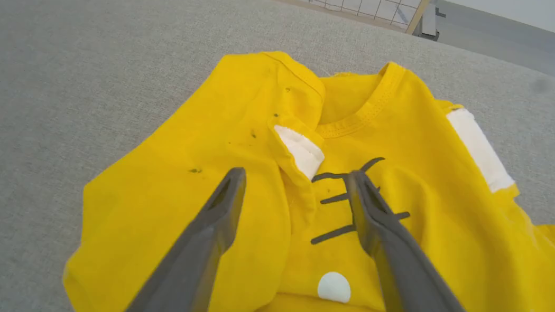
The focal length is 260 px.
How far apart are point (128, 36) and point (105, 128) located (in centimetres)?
10.2

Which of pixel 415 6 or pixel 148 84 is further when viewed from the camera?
pixel 415 6

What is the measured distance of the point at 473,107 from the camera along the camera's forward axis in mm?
215

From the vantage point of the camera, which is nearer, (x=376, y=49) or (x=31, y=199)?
(x=31, y=199)

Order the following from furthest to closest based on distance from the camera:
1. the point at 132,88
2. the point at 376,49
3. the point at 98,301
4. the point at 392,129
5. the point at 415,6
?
the point at 415,6, the point at 376,49, the point at 132,88, the point at 392,129, the point at 98,301

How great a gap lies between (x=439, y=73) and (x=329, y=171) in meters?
0.17

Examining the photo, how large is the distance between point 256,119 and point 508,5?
991 millimetres

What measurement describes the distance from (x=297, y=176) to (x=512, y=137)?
19.5 centimetres

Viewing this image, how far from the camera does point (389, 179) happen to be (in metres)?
0.15

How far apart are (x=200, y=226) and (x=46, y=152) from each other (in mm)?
171

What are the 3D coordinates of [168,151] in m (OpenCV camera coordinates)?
(-0.066, -0.003, 0.162)

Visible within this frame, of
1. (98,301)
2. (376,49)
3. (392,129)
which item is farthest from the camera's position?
(376,49)

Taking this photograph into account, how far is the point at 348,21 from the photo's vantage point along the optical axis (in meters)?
0.27

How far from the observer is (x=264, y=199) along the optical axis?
136 mm

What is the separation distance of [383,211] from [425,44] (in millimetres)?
253

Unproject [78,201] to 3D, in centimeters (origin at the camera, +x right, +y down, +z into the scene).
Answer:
(-12.5, 2.9, 16.5)

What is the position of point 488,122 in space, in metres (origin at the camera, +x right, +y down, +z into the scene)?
(0.176, -0.028, 0.208)

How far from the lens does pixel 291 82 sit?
0.17m

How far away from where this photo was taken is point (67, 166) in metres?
0.18

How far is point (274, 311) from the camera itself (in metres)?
0.14

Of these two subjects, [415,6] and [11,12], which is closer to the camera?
[11,12]

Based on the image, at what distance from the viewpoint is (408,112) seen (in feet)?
0.53

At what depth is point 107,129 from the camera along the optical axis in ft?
0.62
